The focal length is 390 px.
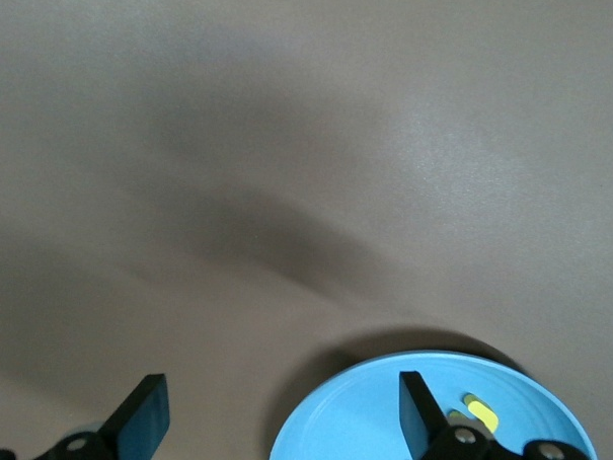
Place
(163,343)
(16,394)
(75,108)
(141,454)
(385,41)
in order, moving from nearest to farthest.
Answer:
(141,454)
(385,41)
(75,108)
(163,343)
(16,394)

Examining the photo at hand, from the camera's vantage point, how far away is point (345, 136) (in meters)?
0.215

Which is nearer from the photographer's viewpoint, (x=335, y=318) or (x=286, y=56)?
(x=286, y=56)

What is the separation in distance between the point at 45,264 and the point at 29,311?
3.7 centimetres

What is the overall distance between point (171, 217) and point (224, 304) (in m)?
0.062

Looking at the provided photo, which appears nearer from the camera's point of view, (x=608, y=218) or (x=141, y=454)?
(x=141, y=454)

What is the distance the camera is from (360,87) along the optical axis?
0.686ft

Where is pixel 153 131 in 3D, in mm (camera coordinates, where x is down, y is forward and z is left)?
(-57, 225, 88)

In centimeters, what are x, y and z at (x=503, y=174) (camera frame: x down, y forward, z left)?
(-3.0, 21.2, -10.7)

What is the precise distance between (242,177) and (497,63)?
14.8 centimetres

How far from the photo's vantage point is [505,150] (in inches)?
8.23

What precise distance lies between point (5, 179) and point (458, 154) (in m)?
0.269

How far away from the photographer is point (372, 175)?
21.9cm

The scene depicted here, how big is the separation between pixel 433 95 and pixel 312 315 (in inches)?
5.63

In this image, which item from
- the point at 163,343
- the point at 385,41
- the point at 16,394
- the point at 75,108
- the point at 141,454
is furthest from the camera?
the point at 16,394

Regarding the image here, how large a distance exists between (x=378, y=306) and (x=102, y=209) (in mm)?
177

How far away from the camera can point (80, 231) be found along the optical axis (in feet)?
0.798

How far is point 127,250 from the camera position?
0.798 ft

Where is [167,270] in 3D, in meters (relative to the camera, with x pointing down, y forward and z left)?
(0.025, 0.244, 0.086)

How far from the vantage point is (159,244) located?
0.788ft

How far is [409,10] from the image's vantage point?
0.198 m

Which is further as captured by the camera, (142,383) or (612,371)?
(612,371)

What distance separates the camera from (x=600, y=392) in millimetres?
234
